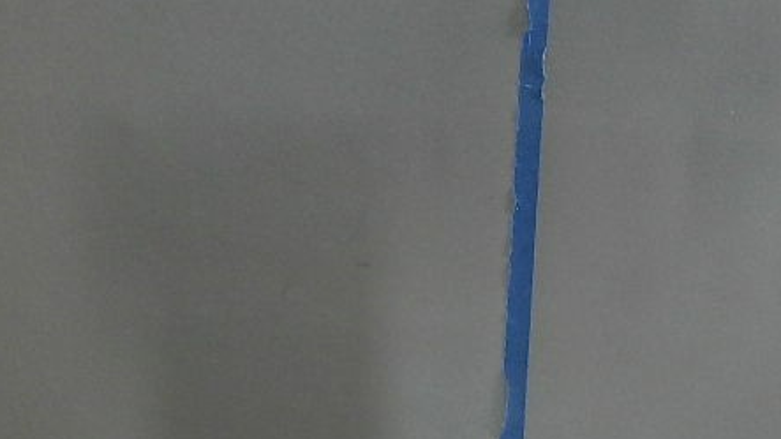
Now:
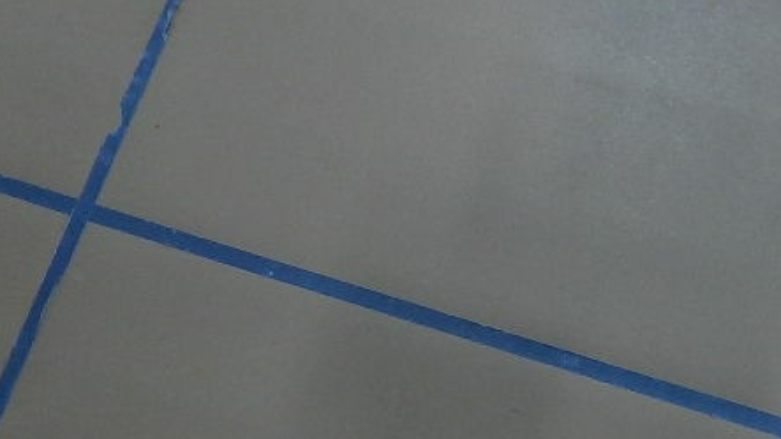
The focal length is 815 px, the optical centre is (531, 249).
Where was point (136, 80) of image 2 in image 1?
out of view
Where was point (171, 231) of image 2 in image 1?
out of view
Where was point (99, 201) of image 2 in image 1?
out of view
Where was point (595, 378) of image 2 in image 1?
out of view
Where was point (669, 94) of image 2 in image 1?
out of view
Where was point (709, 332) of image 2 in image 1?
out of view
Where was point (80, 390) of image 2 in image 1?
out of view
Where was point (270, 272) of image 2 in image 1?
out of view
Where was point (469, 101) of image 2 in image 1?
out of view
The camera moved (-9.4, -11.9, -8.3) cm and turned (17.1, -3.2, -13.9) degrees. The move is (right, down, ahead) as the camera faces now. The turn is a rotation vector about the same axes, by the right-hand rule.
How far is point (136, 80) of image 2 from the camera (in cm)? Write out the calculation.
Same point in image 1: out of view, so can't triangulate
Estimated depth: about 46.4 cm
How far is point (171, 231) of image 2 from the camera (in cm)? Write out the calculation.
Same point in image 1: out of view, so can't triangulate
Estimated depth: about 44.6 cm
